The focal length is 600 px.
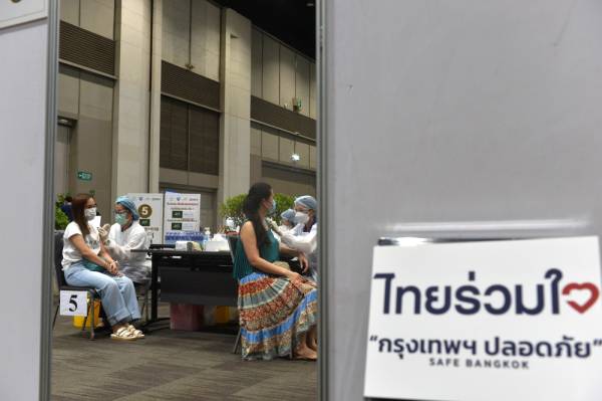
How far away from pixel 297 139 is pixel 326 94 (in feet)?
56.6

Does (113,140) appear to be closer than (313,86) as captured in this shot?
Yes

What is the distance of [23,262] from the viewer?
88.6 inches

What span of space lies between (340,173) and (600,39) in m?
0.69

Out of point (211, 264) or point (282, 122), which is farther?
point (282, 122)

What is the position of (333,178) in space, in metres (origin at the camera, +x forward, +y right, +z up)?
(1.63, 0.09, 0.06)

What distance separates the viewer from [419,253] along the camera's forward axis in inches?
55.4

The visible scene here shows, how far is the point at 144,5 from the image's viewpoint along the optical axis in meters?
12.9

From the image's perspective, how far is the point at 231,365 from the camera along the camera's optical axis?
417 centimetres

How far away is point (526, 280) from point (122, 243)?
4880 mm

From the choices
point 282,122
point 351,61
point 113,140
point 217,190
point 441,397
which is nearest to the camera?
point 441,397

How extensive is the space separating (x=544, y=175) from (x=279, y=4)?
48.3ft

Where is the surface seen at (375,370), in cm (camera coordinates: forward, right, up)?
(136, 17, -38)

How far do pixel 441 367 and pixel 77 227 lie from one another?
4.22 meters

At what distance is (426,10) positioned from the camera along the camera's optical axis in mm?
1529

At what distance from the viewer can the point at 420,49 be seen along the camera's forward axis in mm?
1532

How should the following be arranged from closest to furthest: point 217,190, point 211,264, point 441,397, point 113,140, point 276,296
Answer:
point 441,397 → point 276,296 → point 211,264 → point 113,140 → point 217,190

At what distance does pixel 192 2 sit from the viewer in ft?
47.0

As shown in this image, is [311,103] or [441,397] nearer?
[441,397]

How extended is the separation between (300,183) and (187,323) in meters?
13.7

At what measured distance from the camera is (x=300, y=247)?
4688mm

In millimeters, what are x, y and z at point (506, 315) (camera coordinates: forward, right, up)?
(1301, 444, -248)

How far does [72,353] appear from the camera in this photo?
450cm
